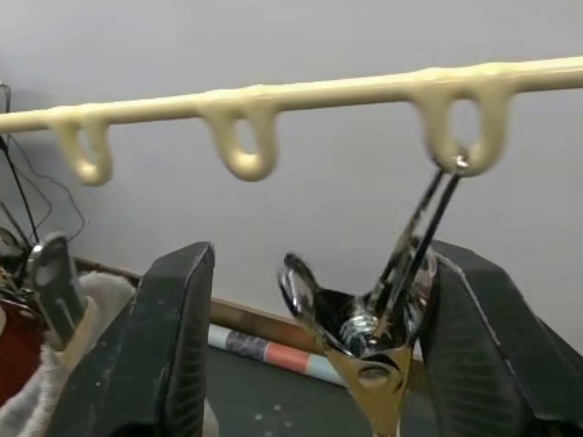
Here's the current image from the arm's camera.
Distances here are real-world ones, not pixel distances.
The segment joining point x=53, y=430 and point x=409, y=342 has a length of 65 millimetres.
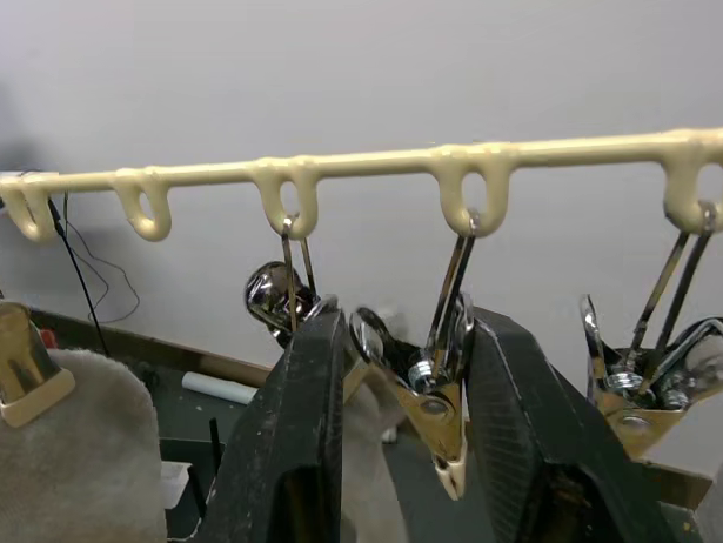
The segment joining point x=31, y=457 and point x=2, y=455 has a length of 8 millimetres.
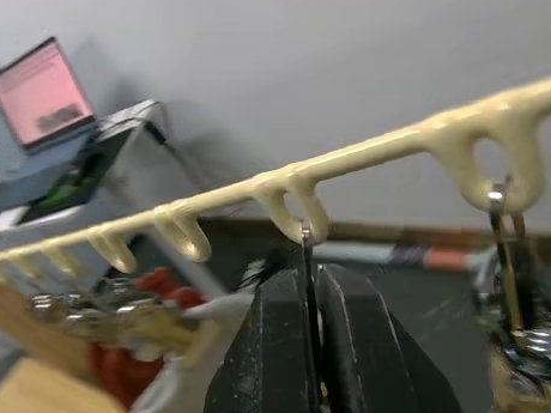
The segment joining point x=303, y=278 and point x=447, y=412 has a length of 36 millimetres.
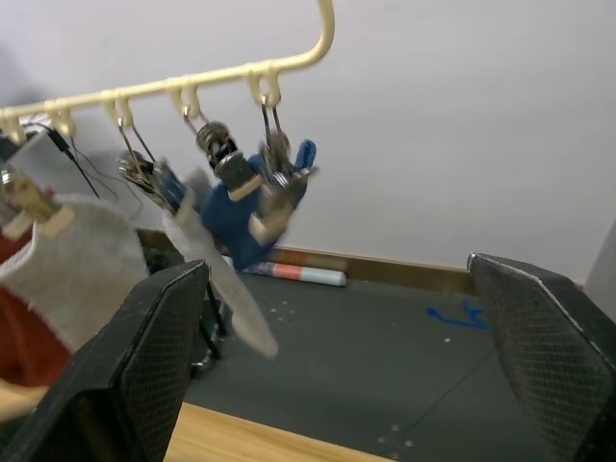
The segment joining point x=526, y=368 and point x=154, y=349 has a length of 74 millimetres.
